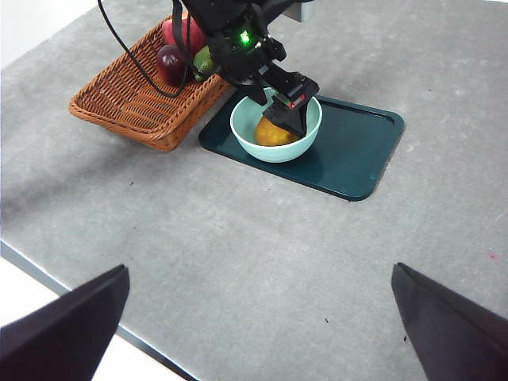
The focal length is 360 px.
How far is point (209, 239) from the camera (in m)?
0.433
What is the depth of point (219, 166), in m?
0.504
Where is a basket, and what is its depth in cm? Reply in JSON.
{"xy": [119, 101], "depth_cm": 59.2}
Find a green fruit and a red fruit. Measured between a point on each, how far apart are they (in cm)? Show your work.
Green fruit: pixel (203, 63), depth ≈ 56.6 cm
Red fruit: pixel (171, 63), depth ≈ 57.0 cm
Gap in the image plane ≈ 5.1 cm
Depth gap = 57.0 - 56.6 = 0.4 cm
Distance = √(gap in the image plane² + depth gap²) = √(5.1² + 0.4²) = 5.1 cm
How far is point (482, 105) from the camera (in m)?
0.506
